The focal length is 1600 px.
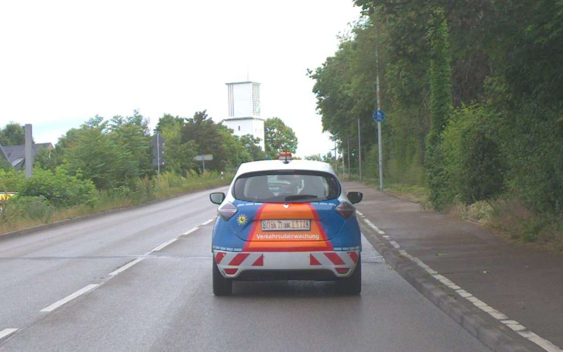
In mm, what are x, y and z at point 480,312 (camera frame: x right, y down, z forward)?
(1867, 1279, 15097)

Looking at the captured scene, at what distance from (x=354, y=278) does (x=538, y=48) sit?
878 cm

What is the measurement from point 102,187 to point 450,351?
37056 mm

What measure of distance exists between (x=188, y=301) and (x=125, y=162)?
42.3 meters

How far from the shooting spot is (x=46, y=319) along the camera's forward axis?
15.8 m

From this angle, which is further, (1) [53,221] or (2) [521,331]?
(1) [53,221]

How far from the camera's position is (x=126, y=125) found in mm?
65150

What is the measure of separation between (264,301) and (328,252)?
932mm

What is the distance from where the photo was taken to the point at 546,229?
25.6m

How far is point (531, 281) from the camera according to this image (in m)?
18.2

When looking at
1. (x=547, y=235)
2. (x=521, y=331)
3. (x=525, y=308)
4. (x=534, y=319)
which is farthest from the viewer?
(x=547, y=235)

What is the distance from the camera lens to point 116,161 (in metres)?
58.9

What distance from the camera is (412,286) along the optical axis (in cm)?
1974

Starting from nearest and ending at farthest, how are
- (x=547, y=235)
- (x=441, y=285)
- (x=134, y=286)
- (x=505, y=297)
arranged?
(x=505, y=297)
(x=441, y=285)
(x=134, y=286)
(x=547, y=235)

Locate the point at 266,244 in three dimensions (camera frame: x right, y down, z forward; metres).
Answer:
(-0.16, 0.74, 17.30)

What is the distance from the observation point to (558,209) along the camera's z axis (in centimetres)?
2714

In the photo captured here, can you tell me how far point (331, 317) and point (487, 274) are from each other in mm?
4038

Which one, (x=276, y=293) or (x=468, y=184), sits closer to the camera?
(x=276, y=293)

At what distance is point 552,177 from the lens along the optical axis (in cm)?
2619

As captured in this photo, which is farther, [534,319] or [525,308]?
[525,308]

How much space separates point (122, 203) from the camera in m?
53.5

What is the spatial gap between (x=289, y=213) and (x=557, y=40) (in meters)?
6.73

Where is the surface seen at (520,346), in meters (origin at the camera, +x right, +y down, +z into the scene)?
(1.84, 1.30, 12.35)
